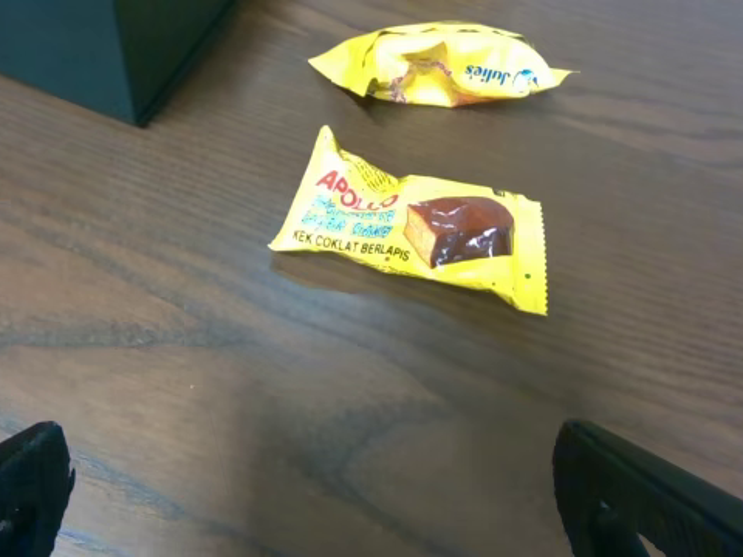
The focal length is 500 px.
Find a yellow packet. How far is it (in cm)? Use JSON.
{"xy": [443, 231], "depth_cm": 19.5}
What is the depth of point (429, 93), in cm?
25.2
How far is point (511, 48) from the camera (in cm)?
23.9
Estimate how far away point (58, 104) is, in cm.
22.8
